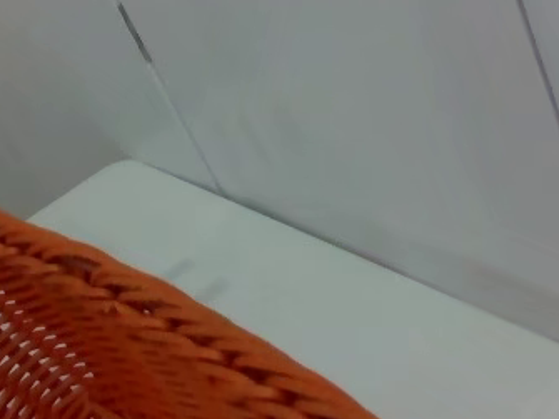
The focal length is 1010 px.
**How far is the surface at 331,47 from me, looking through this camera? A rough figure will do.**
46 centimetres

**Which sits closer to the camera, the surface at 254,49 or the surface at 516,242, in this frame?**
the surface at 516,242

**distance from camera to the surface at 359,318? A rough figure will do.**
57 centimetres

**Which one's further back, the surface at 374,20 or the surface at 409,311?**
the surface at 409,311

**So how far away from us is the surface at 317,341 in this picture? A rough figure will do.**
57 centimetres

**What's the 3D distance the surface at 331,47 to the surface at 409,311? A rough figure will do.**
17 centimetres

